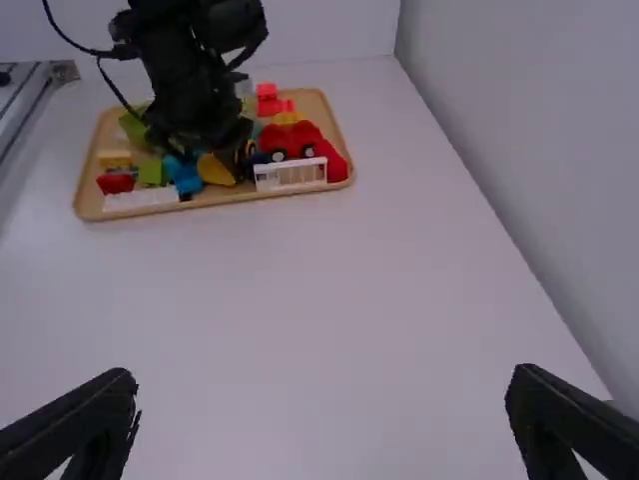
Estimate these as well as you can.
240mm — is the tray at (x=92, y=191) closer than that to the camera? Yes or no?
no

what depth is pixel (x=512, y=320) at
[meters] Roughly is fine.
Estimated at 0.41m.

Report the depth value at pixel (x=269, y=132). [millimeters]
About 584mm from the camera.

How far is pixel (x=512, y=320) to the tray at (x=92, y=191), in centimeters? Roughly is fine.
~55cm

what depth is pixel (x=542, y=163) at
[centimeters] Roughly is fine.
It's 45cm away.

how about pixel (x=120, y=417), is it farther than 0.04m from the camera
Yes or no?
yes

